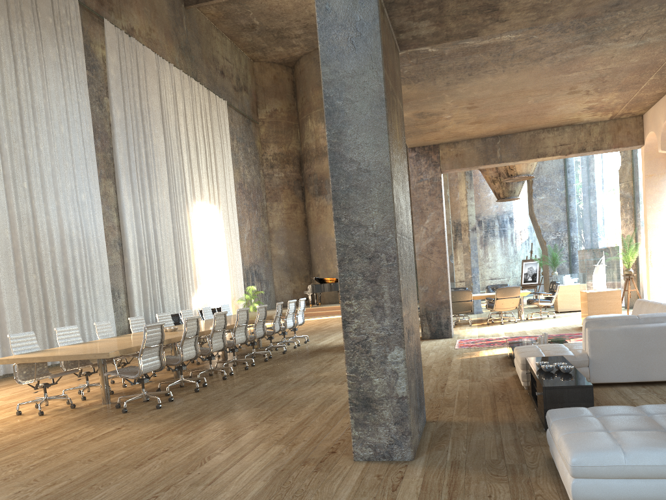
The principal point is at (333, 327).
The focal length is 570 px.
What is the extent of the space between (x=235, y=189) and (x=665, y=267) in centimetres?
1664

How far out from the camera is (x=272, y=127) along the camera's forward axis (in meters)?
26.4

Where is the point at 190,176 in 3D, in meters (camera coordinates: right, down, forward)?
(-4.76, -5.06, 19.14)

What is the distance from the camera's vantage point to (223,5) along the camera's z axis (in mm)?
20605

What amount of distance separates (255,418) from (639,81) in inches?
290

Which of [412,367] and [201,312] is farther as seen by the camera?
[201,312]

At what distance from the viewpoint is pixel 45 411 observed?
24.0 feet

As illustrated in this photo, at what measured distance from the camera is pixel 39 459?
16.5ft

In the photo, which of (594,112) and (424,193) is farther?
(424,193)

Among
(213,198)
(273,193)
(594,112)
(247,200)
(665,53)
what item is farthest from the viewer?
(273,193)

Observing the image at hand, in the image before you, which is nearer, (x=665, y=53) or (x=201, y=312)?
(x=665, y=53)

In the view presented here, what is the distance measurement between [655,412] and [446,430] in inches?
68.2

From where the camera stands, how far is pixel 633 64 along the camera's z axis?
7580mm

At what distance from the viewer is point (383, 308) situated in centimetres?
407

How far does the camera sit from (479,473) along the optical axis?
3.75 metres

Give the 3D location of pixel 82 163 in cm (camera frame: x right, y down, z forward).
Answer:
(-602, -393, 1373)

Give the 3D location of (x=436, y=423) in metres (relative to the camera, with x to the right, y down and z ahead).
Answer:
(0.92, 0.86, 5.09)

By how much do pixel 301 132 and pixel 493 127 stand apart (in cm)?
1788

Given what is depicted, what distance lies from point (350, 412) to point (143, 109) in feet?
49.5

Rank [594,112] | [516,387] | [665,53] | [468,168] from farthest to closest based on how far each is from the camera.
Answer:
1. [468,168]
2. [594,112]
3. [665,53]
4. [516,387]

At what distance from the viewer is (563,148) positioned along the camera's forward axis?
10.7m

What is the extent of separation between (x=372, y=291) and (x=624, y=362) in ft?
10.9

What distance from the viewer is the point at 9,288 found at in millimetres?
11334
